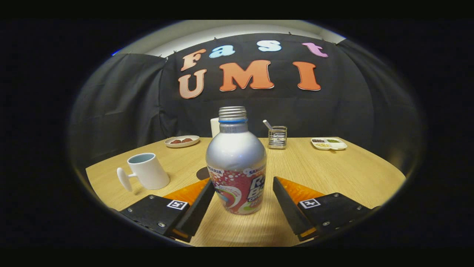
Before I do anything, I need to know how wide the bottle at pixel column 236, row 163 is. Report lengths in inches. 2.6 inches
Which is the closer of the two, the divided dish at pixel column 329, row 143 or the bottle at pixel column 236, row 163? The bottle
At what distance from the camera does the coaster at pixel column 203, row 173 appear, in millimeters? 322 millimeters
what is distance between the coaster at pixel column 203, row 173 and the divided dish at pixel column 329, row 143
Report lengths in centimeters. 54.2 centimeters
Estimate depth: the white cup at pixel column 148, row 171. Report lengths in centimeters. 20.2 centimeters
